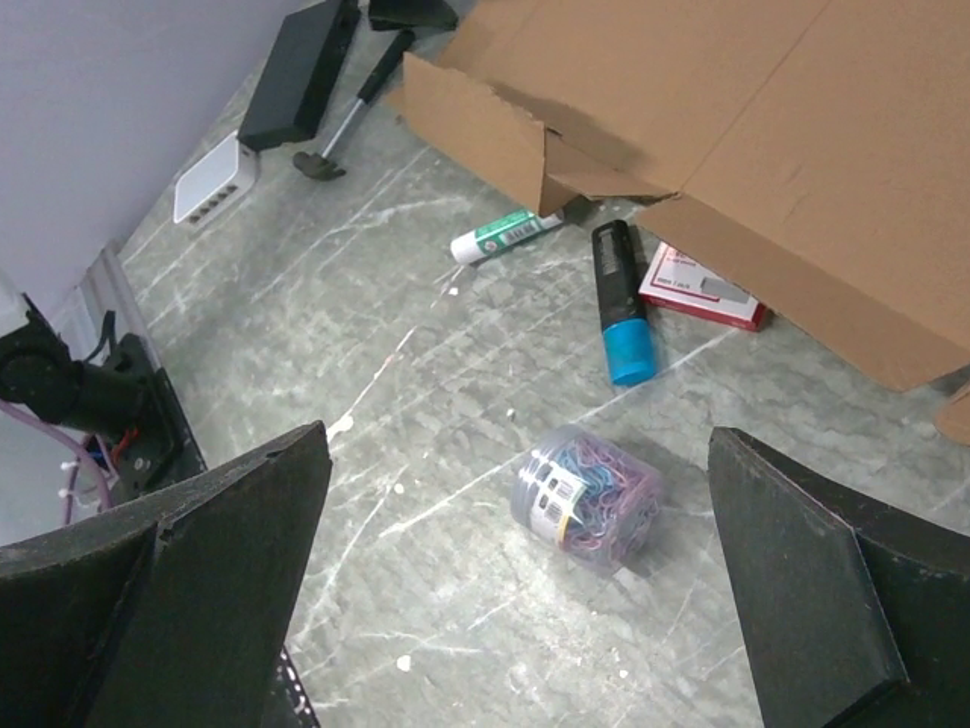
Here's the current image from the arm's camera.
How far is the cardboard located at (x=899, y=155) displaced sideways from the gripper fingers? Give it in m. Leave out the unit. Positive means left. -0.189
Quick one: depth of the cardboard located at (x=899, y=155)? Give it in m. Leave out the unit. 0.338
